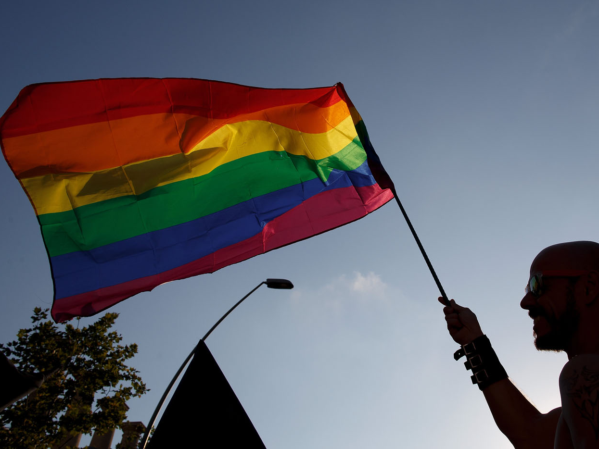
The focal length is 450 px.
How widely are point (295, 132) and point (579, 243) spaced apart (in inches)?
179

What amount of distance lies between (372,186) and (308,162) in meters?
0.99

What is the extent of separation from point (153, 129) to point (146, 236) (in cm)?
135

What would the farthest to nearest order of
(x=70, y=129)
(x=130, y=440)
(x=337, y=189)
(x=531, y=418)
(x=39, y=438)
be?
(x=130, y=440)
(x=39, y=438)
(x=337, y=189)
(x=70, y=129)
(x=531, y=418)

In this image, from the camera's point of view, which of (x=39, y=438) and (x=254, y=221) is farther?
(x=39, y=438)

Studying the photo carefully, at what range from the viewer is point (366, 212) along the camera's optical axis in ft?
20.7

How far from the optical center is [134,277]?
18.0 feet

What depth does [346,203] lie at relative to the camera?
20.7 feet

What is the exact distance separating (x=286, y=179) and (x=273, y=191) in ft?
0.87

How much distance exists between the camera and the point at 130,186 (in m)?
5.66

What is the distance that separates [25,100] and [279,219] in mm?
3249

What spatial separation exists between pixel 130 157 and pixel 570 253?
16.2ft

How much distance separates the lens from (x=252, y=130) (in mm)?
6239

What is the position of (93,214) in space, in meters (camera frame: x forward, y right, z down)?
(5.55, -2.49, -0.12)

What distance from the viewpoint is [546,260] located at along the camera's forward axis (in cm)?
241

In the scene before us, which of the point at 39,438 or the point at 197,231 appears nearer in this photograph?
the point at 197,231

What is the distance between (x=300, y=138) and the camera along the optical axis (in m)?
6.44

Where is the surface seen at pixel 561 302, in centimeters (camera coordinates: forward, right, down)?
(228, 134, 40)

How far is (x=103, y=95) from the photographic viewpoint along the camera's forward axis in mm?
5404

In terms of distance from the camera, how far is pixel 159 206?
19.0ft

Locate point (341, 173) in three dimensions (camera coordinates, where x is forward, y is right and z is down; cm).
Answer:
(653, 61, -74)

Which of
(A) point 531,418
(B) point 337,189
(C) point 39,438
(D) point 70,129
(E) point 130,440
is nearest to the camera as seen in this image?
(A) point 531,418

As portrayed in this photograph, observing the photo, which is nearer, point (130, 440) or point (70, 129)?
point (70, 129)
